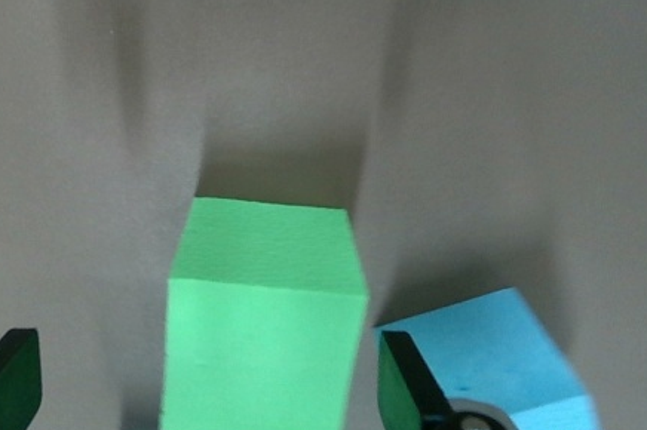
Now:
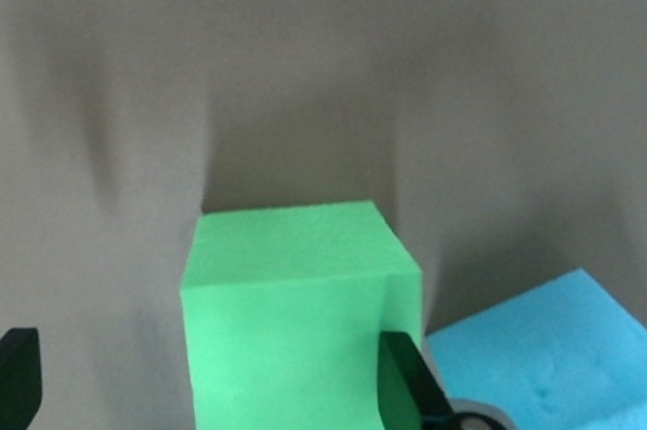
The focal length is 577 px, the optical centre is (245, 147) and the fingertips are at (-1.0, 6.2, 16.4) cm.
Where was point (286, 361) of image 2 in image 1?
[248, 348]
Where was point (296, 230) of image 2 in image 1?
[274, 232]
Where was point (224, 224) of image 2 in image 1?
[215, 212]
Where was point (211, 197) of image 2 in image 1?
[205, 184]
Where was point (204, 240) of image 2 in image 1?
[195, 227]
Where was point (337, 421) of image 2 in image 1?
[279, 397]
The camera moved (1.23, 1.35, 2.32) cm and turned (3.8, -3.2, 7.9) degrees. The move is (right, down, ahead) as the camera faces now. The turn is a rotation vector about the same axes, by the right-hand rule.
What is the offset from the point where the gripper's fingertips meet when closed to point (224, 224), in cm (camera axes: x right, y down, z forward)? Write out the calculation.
Match in image 1: (215, 212)
Lens distortion: small
With the camera's turn undone = (215, 212) rotated by (-3.8, 3.2, -7.9) degrees = (259, 252)
Disparity in x = 259 - 224 = 35 px
Pixels from centre = 259 - 245 = 14 px
Depth = (focal length × move right - pixels from centre × move ahead) / disparity = (577 × 1.23 - 14 × 2.32) / 35 = (709.71 - 32.48) / 35 = 677.23 / 35 = 19.3 cm
Right of the camera = (x - centre x) × depth / focal length = (224 - 245) × 19.3 / 577 = -0.7 cm
Down from the camera = (y - centre y) × depth / focal length = (224 - 147) × 19.3 / 577 = 2.6 cm
Offset = (right, down, depth) - fingertips = (-0.7, 2.6, 19.3) - (-1.0, 6.2, 16.4) = (0.3, -3.6, 2.9) cm
Between the fingers? no
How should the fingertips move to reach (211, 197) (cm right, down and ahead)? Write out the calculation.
Match in image 1: (205, 184)
Lens distortion: small
With the camera's turn undone = (205, 184) rotated by (-3.8, 3.2, -7.9) degrees = (245, 225)
Disparity in x = 245 - 211 = 34 px
Pixels from centre = 245 - 245 = 0 px
Depth = (focal length × move right - pixels from centre × move ahead) / disparity = (577 × 1.23 - 0 × 2.32) / 34 = (709.71 - 0) / 34 = 709.71 / 34 = 20.9 cm
Right of the camera = (x - centre x) × depth / focal length = (211 - 245) × 20.9 / 577 = -1.2 cm
Down from the camera = (y - centre y) × depth / focal length = (197 - 147) × 20.9 / 577 = 1.8 cm
Offset = (right, down, depth) - fingertips = (-1.2, 1.8, 20.9) - (-1.0, 6.2, 16.4) = (-0.2, -4.4, 4.5) cm
Between the fingers? no
